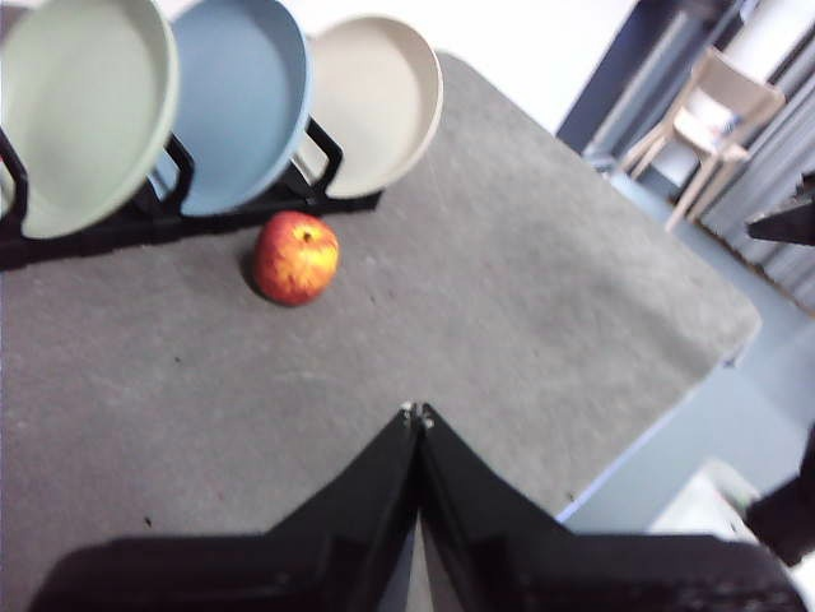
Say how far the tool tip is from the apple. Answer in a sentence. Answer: I estimate 349 millimeters.
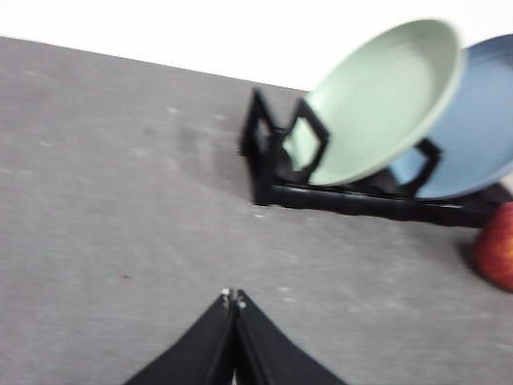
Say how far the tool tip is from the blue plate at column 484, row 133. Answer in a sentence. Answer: I estimate 427 millimeters.
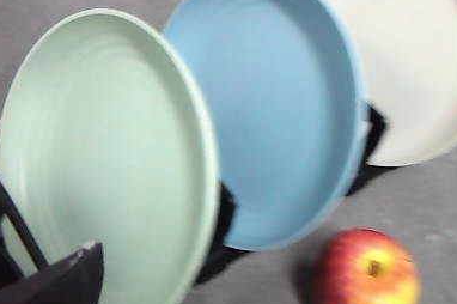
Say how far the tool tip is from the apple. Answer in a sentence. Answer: I estimate 240 millimeters.
